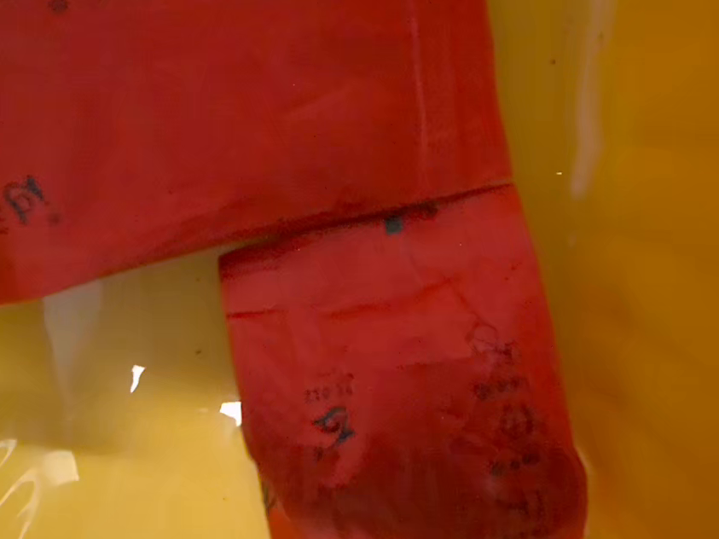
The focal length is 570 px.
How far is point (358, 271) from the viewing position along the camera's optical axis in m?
0.09

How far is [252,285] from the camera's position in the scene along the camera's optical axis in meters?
0.10

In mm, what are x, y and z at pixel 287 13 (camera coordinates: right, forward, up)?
(-11, 86, 35)

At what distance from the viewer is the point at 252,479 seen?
4.69 inches

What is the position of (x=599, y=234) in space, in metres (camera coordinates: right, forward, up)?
(0.045, 0.109, 0.006)

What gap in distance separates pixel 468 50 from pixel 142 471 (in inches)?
3.85

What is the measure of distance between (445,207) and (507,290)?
0.02m

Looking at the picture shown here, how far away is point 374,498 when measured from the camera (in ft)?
0.32

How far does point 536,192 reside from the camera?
0.11m

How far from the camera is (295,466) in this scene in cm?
9.5

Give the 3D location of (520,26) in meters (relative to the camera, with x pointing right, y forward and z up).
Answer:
(0.028, 0.102, 0.039)

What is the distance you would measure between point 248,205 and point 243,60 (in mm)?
20

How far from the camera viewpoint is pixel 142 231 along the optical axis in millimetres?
90

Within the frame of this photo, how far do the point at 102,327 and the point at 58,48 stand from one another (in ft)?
0.16

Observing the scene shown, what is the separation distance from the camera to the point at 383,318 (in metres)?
0.09

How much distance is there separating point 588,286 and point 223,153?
2.83 inches

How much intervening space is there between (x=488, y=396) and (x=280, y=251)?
0.134ft

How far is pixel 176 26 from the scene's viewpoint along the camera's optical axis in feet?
0.28
